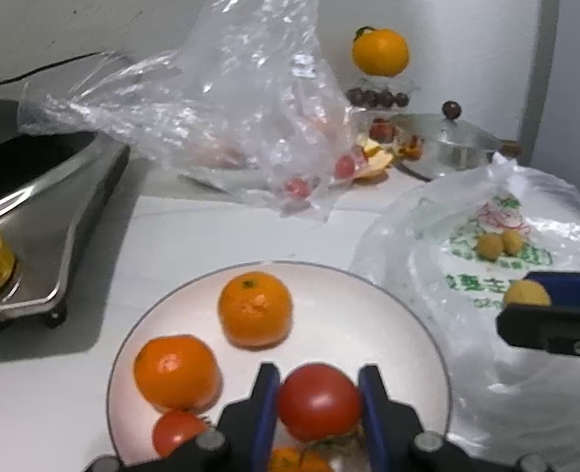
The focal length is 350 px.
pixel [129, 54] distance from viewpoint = 50.8 cm
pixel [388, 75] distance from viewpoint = 54.6 cm
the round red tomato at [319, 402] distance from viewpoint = 9.9 cm
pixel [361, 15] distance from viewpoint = 58.4 cm
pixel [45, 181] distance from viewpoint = 25.4 cm
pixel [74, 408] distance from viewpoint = 17.1 cm
